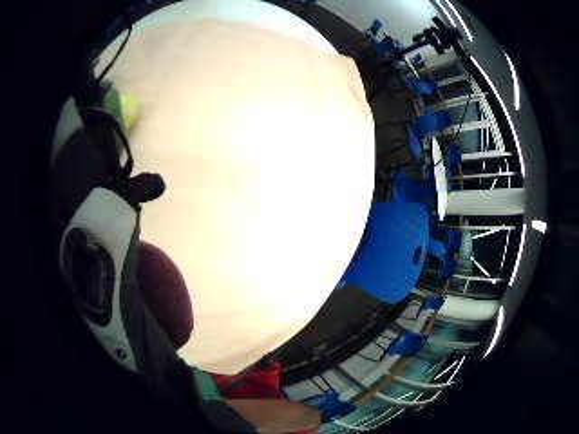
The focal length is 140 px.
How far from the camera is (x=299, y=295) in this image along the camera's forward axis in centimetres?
25.3

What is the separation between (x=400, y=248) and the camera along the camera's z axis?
0.459 m

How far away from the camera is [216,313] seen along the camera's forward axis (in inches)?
6.90

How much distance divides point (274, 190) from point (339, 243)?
7.38 inches

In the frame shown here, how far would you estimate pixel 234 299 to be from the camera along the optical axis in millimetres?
190

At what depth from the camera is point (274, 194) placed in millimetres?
211

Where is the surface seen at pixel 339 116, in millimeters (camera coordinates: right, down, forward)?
(103, -209, 262)

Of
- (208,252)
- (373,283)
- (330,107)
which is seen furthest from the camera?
(373,283)

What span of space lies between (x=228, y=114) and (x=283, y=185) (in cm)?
13.8

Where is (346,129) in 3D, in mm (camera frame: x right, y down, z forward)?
(121, -184, 275)

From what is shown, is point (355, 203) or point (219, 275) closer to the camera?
point (219, 275)

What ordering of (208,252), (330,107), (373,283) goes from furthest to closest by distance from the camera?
(373,283) → (330,107) → (208,252)

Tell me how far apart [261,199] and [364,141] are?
305 millimetres

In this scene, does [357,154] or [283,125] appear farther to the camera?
[357,154]

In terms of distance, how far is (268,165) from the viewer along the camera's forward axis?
201 mm

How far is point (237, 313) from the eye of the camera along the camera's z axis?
19.4 cm

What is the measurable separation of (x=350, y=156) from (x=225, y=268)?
32.9 cm

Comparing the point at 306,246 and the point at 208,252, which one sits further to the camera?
the point at 306,246

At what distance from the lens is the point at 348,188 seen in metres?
0.291

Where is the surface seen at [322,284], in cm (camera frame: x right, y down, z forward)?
(6.6, 17.2, 28.1)

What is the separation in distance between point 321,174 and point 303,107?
0.134m

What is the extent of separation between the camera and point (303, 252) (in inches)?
9.72

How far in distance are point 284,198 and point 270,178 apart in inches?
1.57
